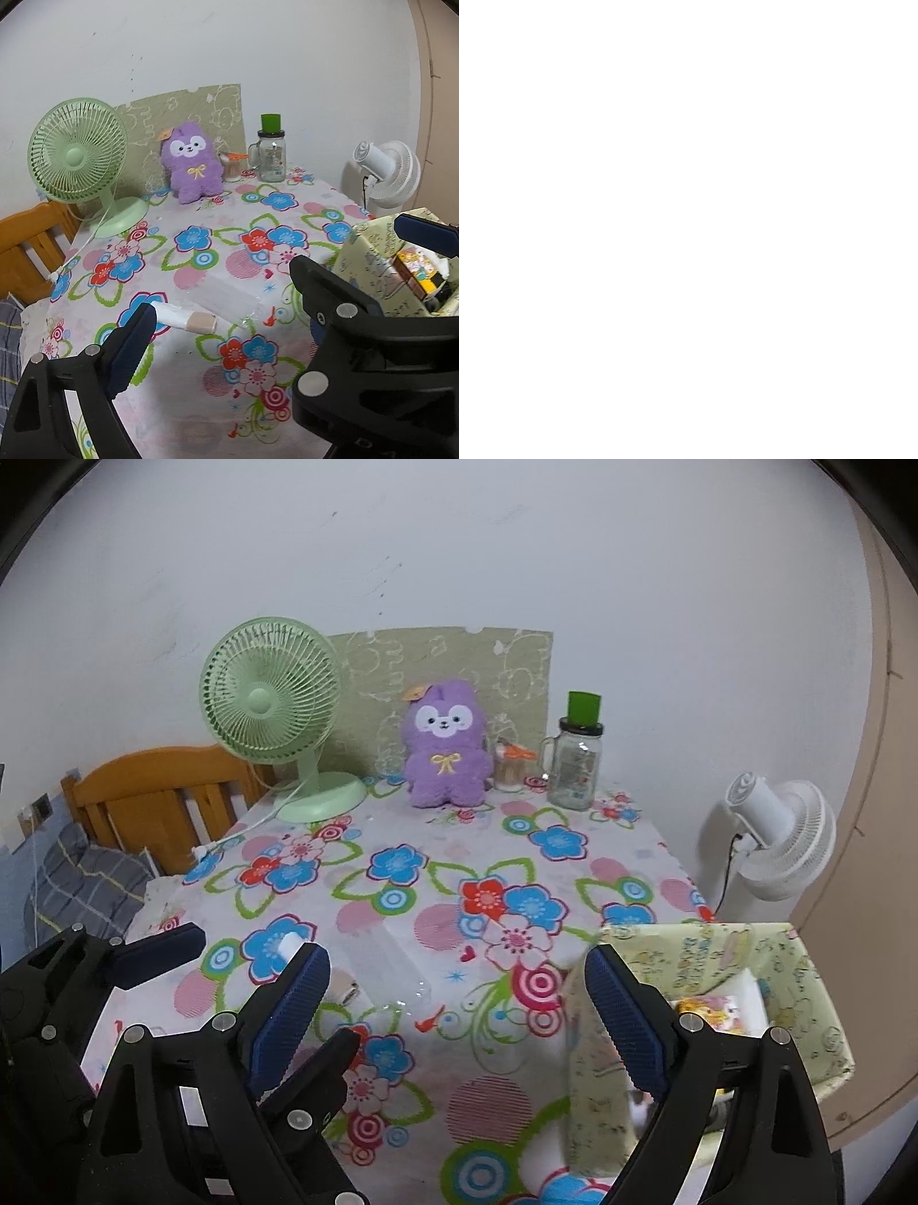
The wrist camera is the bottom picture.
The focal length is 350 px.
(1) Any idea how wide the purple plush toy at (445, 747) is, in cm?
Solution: Looks like 12.7 cm.
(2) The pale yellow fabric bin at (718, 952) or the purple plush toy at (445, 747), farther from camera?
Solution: That's the purple plush toy.
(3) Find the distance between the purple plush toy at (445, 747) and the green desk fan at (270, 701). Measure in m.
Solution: It's about 0.269 m.
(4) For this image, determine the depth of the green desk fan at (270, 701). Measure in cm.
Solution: About 38.0 cm.
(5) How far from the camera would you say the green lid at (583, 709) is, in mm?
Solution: 473 mm.
